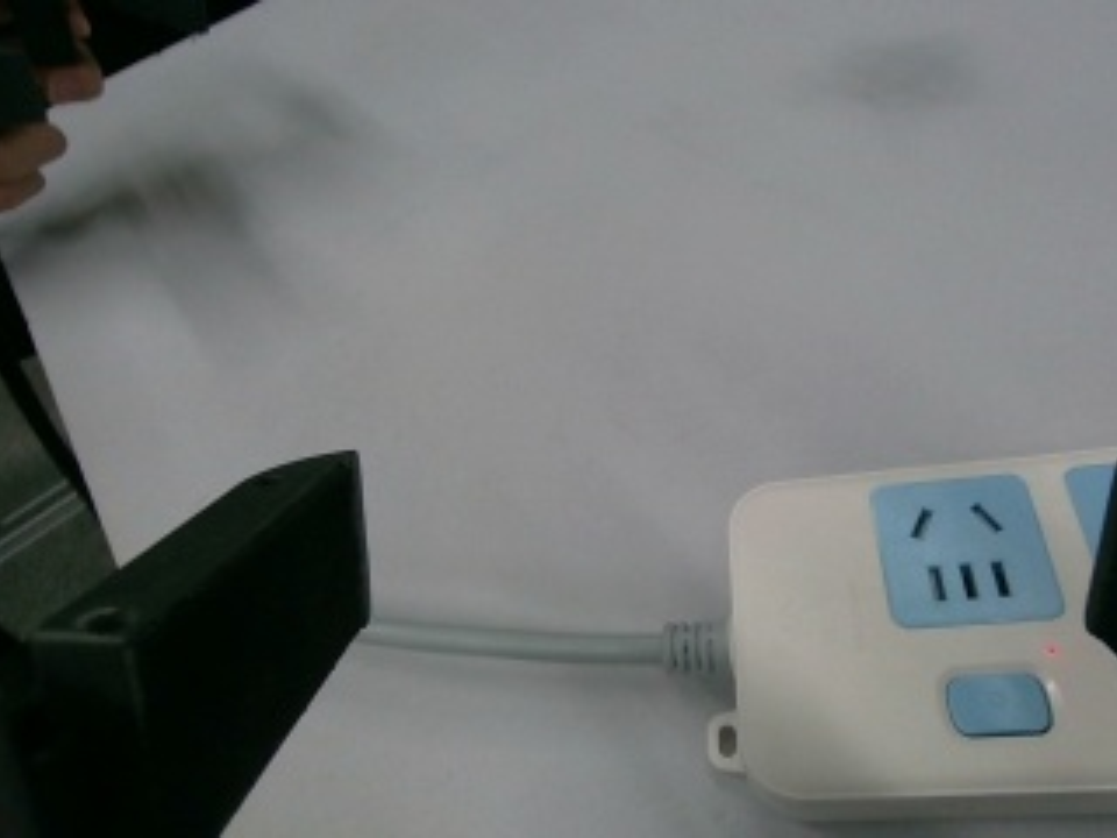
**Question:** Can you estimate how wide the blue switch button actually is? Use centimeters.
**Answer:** 1 cm

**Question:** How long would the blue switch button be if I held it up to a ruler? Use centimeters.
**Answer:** 2 cm

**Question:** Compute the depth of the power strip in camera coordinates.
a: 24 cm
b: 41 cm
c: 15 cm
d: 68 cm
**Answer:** c

